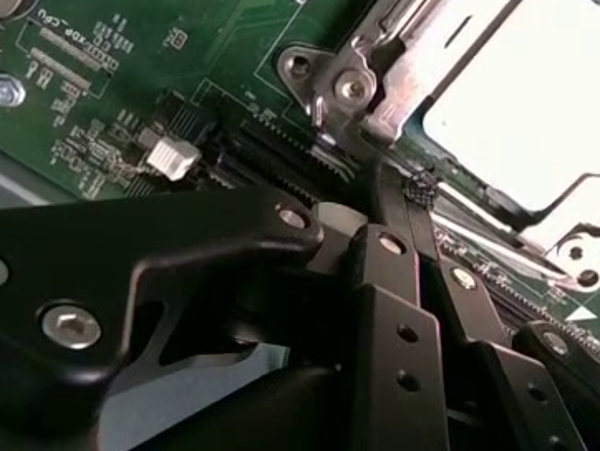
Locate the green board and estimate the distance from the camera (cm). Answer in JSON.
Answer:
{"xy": [169, 4], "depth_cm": 14.7}

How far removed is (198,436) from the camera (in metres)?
0.072

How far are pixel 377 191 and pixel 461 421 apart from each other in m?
0.060

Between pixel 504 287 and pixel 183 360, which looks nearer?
pixel 183 360

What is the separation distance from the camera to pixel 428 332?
9.4 centimetres

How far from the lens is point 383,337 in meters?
0.088

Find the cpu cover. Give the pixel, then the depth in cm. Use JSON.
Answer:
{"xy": [430, 24], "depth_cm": 13.6}

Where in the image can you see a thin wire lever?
(483, 241)

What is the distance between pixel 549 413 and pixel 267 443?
0.040 m

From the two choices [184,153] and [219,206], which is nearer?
[219,206]

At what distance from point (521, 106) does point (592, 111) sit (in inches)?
0.63

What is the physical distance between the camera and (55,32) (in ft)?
0.499

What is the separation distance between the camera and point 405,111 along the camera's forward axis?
14.6 centimetres

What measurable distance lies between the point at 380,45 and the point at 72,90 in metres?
0.074

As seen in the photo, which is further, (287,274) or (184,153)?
(184,153)

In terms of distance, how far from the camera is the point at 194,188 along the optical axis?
0.540ft

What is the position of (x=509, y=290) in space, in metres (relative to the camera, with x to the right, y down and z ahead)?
(0.057, 0.018, 0.174)

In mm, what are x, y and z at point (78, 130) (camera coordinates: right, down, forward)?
(-54, -23, 164)

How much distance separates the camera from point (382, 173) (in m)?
0.147

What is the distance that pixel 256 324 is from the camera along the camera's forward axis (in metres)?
0.108
